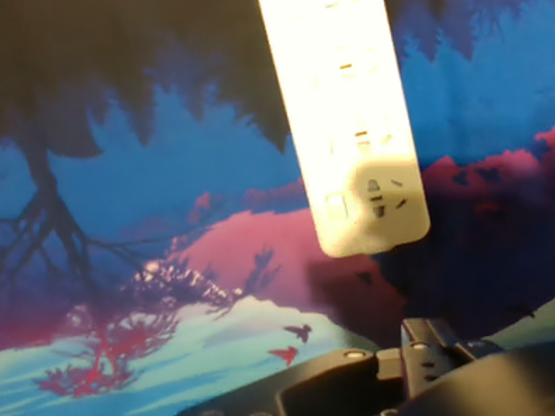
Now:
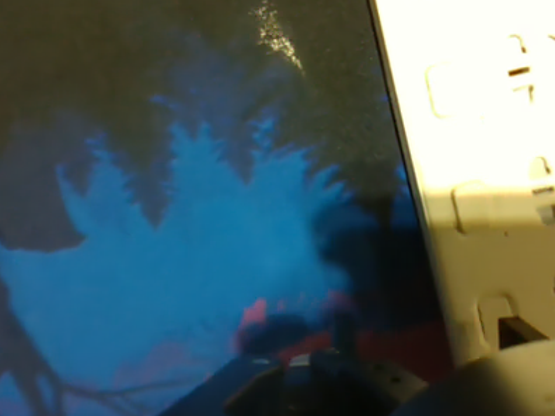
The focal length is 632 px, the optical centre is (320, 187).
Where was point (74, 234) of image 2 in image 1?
[96, 149]
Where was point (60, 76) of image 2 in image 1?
[89, 54]
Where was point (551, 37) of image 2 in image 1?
[367, 45]
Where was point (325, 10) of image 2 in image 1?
[247, 20]
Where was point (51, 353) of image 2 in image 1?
[81, 220]
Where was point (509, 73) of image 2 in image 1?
[340, 67]
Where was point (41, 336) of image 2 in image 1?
[75, 209]
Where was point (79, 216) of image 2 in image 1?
[99, 138]
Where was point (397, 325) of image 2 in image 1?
[287, 211]
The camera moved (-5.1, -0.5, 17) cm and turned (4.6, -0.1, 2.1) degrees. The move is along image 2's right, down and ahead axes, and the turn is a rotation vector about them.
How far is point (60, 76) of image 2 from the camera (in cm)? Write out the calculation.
Same point in image 1: (89, 54)
Lens distortion: small
Corrected for the turn = (89, 54) rotated by (-4.6, 0.1, -2.1) degrees = (89, 115)
Parallax in y = 115 - 76 = 39 px
Pixels from centre = 115 - 187 = -72 px
Depth = (focal length · move down - pixels from centre · move ahead) / parallax = (632 · (-0.5) - (-72) · 17) / 39 = (-316 - (-1224)) / 39 = 908 / 39 = 23.3 cm
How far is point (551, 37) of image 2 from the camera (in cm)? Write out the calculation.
Same point in image 1: (367, 45)
Lens distortion: small
Corrected for the turn = (367, 45) rotated by (-4.6, 0.1, -2.1) degrees = (363, 96)
Parallax in x = 363 - 551 = -188 px
Pixels from centre = 363 - 320 = 43 px
Depth = (focal length · move right - pixels from centre · move ahead) / parallax = (632 · (-5.1) - 43 · 17) / (-188) = (-3223.2 - 731) / (-188) = -3954.2 / (-188) = 21.0 cm
